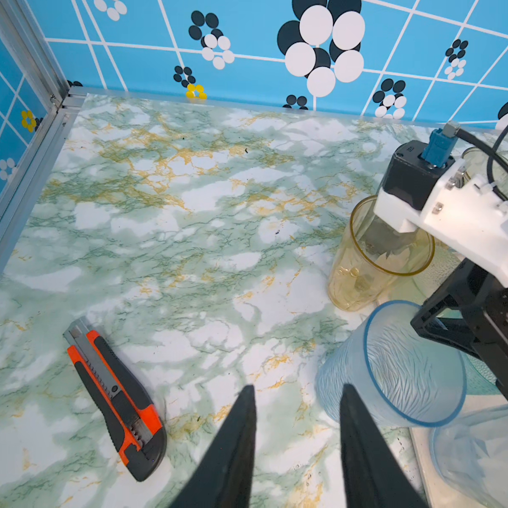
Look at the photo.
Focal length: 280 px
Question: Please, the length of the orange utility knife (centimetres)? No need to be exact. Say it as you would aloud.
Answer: sixteen centimetres

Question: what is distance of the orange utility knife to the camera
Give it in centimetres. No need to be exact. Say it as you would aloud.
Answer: twenty-seven centimetres

